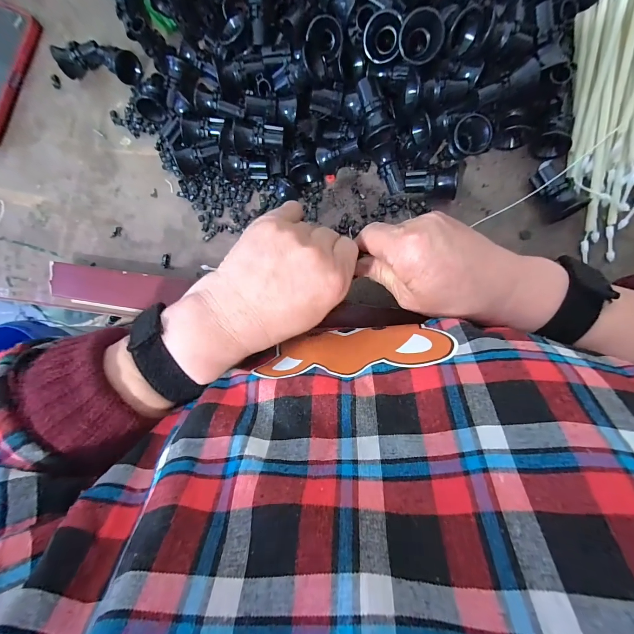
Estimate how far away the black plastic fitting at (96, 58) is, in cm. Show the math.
Edges: (51, 55), (141, 65)
Actual span ≈ 10.1 cm
Span in pixels = √((141 - 51)² + (65 - 55)²) = 91 px
Focal length ≈ 310 px
Depth = focal length · actual span / span in pixels = 310 · 10.1 / 91 = 34.4 cm
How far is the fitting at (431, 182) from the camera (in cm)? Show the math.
Edges: (404, 182), (458, 182)
Actual span ≈ 5.0 cm
Span in pixels = 458 - 404 = 54 px
Depth = focal length · actual span / span in pixels = 310 · 5.0 / 54 = 28.7 cm
